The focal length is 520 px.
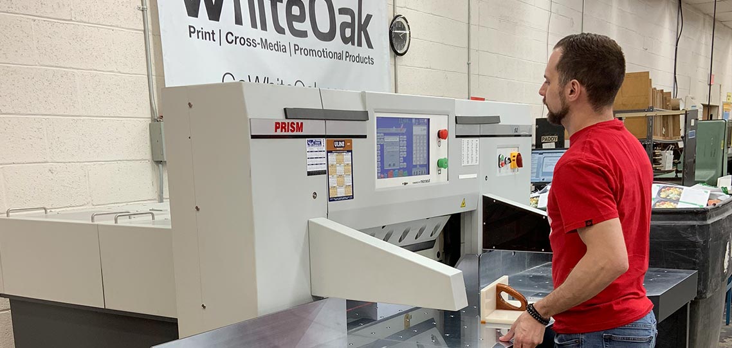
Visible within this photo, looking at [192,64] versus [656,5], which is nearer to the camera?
[192,64]

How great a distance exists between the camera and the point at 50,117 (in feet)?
6.82

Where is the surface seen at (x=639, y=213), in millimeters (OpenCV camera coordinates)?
(671, 96, 1276)

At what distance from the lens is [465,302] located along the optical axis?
1.10 metres

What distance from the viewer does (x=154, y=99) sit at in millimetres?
2391

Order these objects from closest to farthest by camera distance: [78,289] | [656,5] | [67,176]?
1. [78,289]
2. [67,176]
3. [656,5]

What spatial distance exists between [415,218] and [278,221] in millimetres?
509

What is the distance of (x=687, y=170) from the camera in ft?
14.5

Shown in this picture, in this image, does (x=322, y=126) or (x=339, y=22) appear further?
(x=339, y=22)

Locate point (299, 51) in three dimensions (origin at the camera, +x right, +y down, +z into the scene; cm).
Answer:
(-37, -68, 289)

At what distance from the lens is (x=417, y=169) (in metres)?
1.56

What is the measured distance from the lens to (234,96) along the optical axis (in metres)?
1.11

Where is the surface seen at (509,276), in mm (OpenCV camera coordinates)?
(558, 401, 2025)

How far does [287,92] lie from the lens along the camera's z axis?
119 centimetres

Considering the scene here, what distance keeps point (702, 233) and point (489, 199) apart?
1025mm

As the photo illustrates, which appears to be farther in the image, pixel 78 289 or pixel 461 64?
pixel 461 64

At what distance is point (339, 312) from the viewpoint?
130 cm

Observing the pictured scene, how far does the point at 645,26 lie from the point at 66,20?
24.7 ft

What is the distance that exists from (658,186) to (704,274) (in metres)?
0.45

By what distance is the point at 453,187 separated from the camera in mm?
1684

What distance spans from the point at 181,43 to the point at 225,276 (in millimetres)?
1544

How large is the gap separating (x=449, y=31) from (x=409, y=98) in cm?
291

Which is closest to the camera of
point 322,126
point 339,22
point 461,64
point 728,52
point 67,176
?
point 322,126
